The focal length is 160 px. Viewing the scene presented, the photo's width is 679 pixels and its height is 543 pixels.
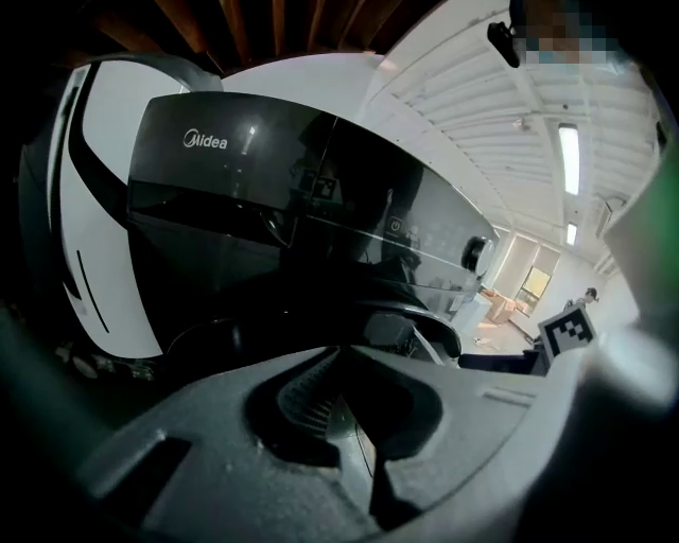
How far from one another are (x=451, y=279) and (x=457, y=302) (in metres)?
0.08

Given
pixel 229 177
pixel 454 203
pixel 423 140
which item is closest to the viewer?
pixel 229 177

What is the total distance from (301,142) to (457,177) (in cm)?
489.9

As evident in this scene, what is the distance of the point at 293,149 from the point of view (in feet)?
0.35

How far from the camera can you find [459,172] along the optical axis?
9.683 ft

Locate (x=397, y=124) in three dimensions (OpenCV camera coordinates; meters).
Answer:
(1.083, -2.667, 2.300)

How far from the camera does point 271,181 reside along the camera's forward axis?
0.11 m

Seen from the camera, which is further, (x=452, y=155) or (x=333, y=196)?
(x=452, y=155)

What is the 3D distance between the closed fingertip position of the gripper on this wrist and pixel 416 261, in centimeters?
12.8

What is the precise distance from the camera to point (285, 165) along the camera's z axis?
0.367 ft

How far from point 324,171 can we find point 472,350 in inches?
111.86

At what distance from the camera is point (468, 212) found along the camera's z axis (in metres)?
0.18

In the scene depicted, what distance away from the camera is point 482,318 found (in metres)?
2.15

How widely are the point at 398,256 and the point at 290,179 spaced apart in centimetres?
13.3

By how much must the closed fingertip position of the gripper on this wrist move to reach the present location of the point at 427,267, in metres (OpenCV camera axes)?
(0.106, -0.053, 0.084)

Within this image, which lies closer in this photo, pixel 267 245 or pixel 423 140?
pixel 267 245

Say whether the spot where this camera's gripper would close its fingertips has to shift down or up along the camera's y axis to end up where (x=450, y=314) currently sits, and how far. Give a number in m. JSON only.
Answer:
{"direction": "down", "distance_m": 0.038}

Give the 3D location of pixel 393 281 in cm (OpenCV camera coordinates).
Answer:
(6.4, 1.7, 18.5)

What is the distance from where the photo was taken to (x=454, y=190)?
16.2 centimetres

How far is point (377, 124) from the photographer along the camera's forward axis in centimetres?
254.1

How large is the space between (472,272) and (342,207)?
248mm

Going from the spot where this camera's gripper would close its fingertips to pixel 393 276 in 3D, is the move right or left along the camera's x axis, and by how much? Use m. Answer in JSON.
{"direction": "right", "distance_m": 0.055}

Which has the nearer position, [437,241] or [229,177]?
[229,177]

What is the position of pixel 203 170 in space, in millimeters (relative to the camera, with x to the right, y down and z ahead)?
(-111, -80, 95)

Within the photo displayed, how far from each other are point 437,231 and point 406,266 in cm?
5.9

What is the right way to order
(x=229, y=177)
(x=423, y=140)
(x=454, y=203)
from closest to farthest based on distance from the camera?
(x=229, y=177), (x=454, y=203), (x=423, y=140)

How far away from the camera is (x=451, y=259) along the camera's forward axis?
20.4cm
